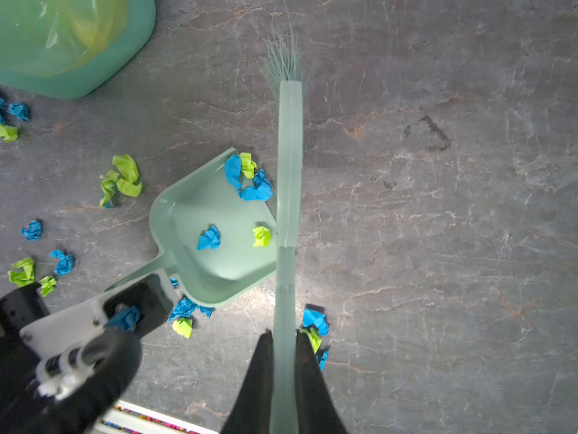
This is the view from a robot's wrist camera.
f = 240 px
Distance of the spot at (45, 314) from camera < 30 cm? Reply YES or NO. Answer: YES
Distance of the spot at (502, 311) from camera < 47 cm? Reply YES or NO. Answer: YES
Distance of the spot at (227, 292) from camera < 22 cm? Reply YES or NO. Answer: NO
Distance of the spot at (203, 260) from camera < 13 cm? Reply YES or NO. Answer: NO
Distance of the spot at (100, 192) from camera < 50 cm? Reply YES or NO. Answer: YES
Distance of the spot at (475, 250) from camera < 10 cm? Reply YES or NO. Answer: NO
